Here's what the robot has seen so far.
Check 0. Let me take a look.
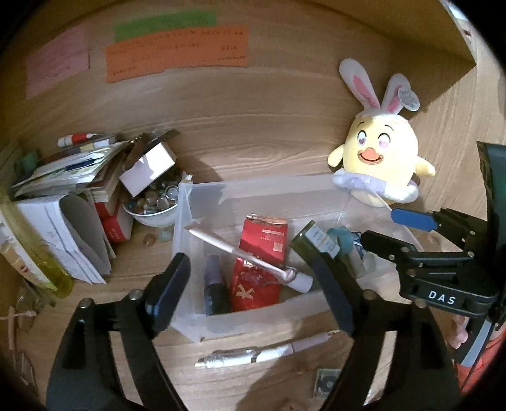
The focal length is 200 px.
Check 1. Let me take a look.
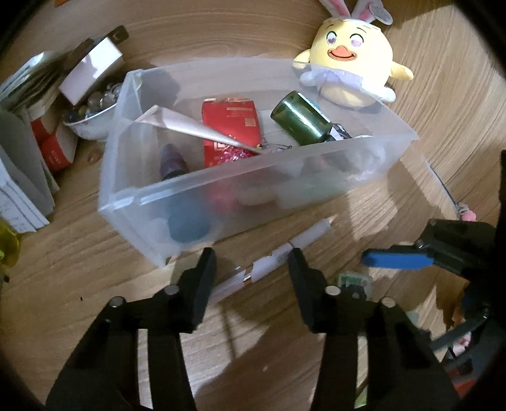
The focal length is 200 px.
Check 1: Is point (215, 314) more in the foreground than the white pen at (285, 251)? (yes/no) yes
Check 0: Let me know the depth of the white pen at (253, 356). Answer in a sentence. The distance from the camera to the white pen at (253, 356) is 13.8 cm.
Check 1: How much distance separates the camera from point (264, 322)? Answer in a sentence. From the lens, point (264, 322) is about 10.7 cm away.
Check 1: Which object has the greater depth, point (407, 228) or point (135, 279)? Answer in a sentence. From the camera's viewpoint, the farther of point (407, 228) and point (135, 279) is point (407, 228).
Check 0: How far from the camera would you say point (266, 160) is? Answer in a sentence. Along the camera's viewing axis, point (266, 160) is 34.7 cm out.
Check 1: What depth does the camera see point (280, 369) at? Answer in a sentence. Looking through the camera, point (280, 369) is about 8.9 cm away.
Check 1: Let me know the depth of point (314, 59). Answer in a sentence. From where the picture was taken, point (314, 59) is about 25.7 cm away.
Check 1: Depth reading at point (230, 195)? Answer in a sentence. Point (230, 195) sits 8.6 cm from the camera.
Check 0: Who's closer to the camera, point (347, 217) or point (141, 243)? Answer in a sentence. Looking at point (347, 217) and point (141, 243), what sits nearer the lens is point (141, 243).
